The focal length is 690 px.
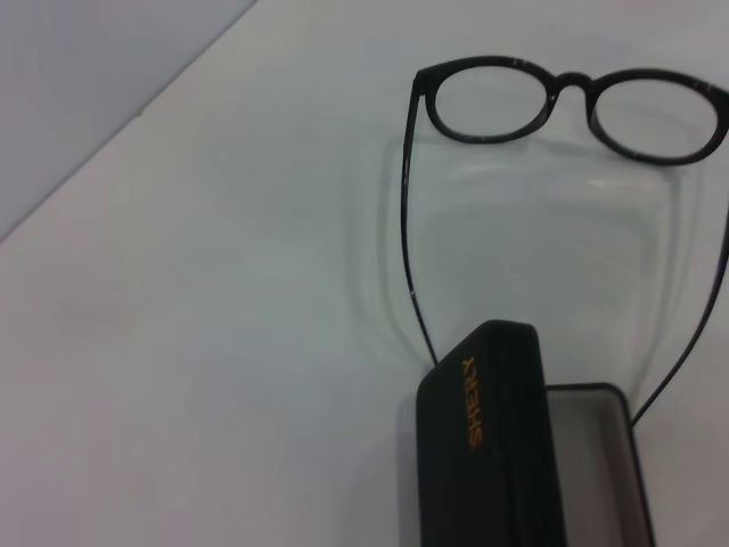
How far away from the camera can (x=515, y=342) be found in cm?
21.5

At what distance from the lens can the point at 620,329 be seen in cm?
29.3

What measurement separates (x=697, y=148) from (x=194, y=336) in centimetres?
25.3

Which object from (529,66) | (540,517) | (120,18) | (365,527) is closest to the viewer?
(540,517)

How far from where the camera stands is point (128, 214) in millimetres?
360

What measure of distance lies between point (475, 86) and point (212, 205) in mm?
153

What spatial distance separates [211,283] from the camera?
333mm

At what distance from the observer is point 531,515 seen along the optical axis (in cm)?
18.4

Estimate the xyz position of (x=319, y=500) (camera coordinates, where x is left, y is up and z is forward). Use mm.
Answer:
(15, -88, 273)

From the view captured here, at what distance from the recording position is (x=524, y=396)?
0.20 meters

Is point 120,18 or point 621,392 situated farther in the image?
point 120,18

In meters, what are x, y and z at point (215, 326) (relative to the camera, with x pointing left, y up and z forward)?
(0.065, -0.023, 0.321)

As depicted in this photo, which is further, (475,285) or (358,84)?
(358,84)

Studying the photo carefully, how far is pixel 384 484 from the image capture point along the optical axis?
273mm

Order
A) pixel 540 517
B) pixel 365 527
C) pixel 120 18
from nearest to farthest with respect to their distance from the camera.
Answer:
pixel 540 517
pixel 365 527
pixel 120 18

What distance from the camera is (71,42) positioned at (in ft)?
1.11

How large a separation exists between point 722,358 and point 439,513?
13.9 centimetres

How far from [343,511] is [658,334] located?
0.486ft

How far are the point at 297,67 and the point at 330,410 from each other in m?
0.20

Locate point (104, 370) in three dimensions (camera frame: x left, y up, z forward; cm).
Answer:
(11.4, -4.3, 31.6)

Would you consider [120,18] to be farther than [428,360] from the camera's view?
Yes

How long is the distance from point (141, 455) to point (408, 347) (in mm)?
121

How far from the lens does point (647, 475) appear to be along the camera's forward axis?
0.861 feet
